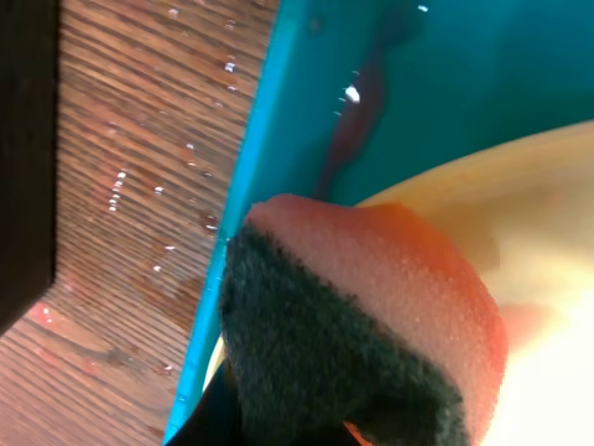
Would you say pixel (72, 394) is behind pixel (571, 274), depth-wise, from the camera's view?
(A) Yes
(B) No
A
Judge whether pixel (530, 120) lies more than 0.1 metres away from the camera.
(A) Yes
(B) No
B
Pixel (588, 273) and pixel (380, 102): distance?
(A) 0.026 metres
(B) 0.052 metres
B
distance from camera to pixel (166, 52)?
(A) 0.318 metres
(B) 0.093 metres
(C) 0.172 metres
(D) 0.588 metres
B
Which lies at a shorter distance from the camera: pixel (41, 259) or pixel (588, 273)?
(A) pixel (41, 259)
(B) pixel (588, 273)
B
